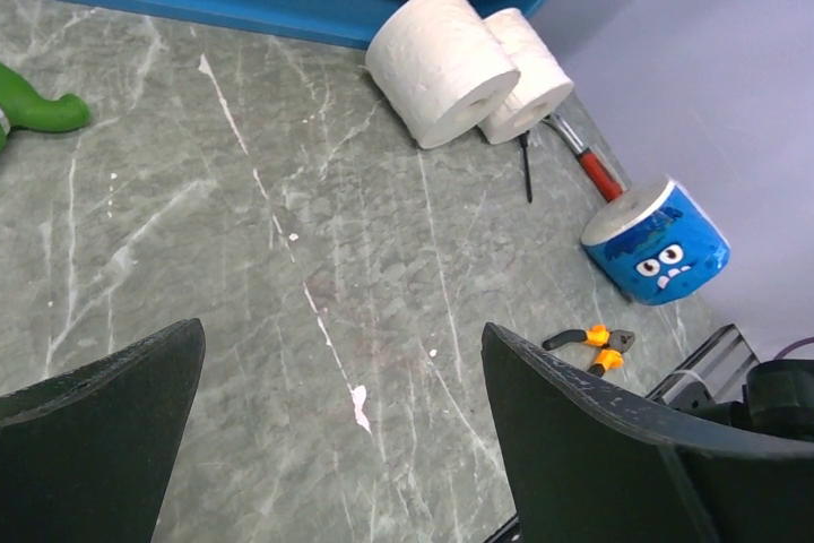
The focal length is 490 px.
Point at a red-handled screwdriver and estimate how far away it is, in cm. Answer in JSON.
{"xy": [606, 183], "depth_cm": 65.2}
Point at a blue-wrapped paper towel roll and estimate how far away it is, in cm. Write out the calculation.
Location: (652, 240)
Edge pixels: (617, 198), (693, 290)
Size in pixels = √((693 − 617)² + (290 − 198)²) = 119 px
Physical size ≈ 12.9 cm
Distance from the camera = focal length × physical size ÷ size in pixels = 490 × 12.9 ÷ 119 = 53.1 cm
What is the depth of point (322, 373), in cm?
33.4
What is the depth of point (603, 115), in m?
0.758
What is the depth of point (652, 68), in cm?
69.1
